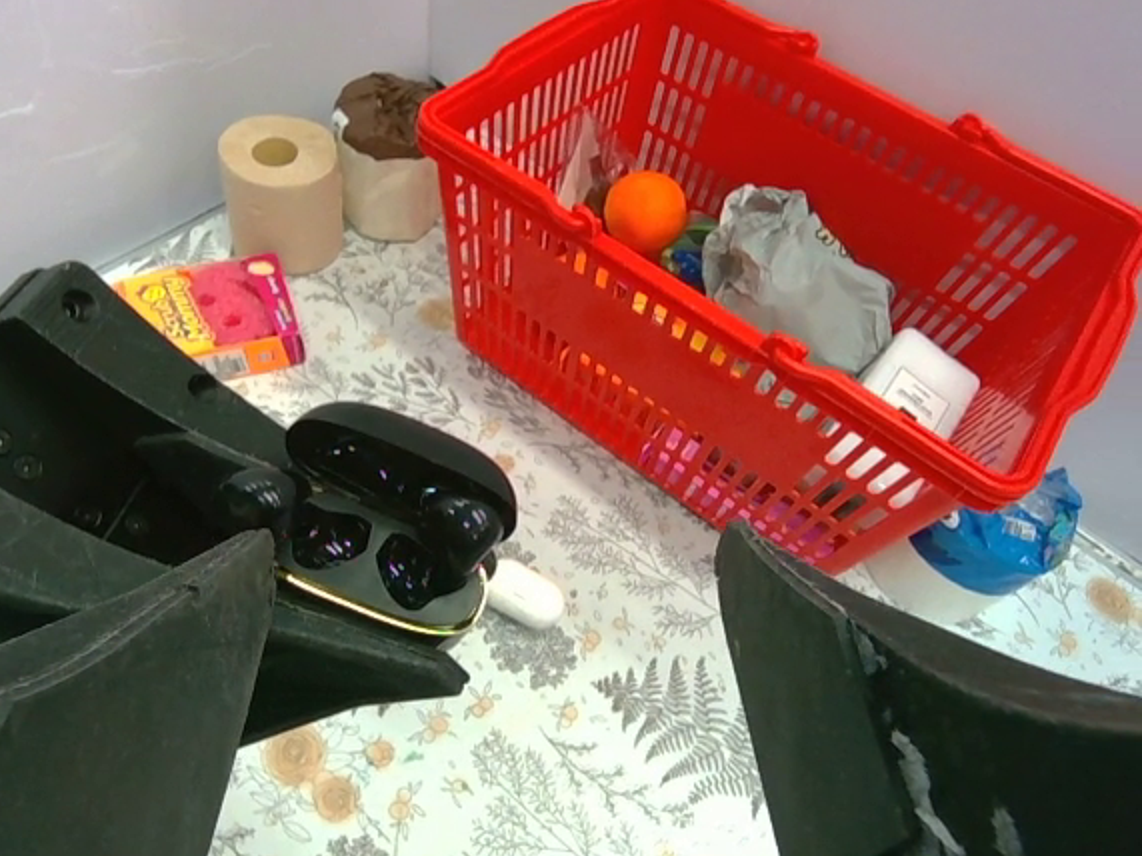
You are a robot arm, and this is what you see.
Prompt: How wide is the toilet roll at <283, 177>, so I know how far to open the claw (cm)?
Response: about 10.2 cm

Prompt: Is the blue packet at <989, 553> farther from the camera than the toilet roll at <283, 177>, or is it the other way around?
Response: the toilet roll

